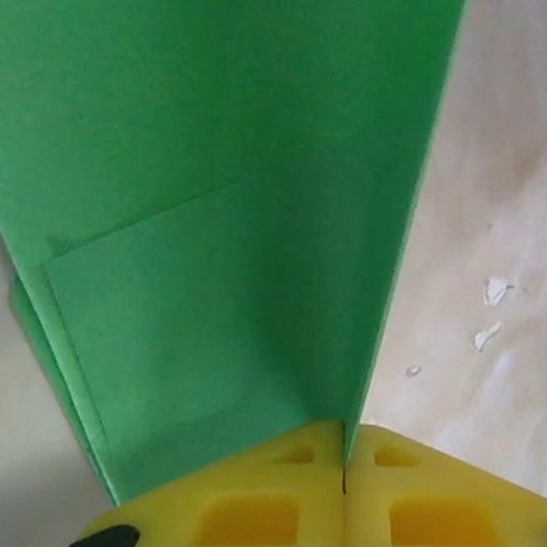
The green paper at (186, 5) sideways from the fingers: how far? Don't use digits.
Left by two centimetres

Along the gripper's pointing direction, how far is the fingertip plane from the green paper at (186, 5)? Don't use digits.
Three centimetres

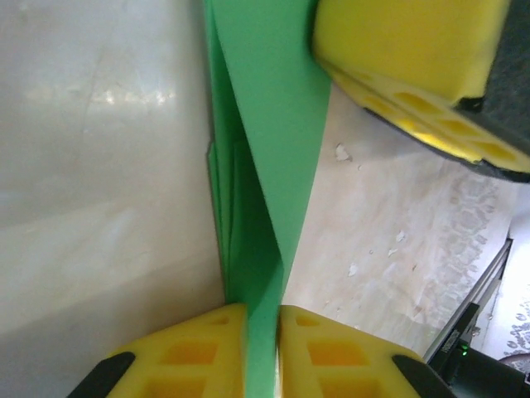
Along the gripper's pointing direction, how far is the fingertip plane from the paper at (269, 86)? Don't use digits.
One centimetre

